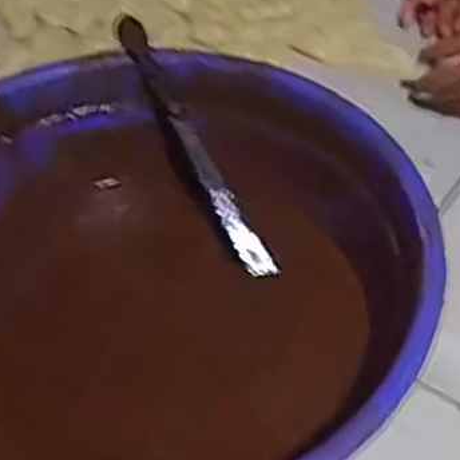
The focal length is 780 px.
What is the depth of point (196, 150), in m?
0.65
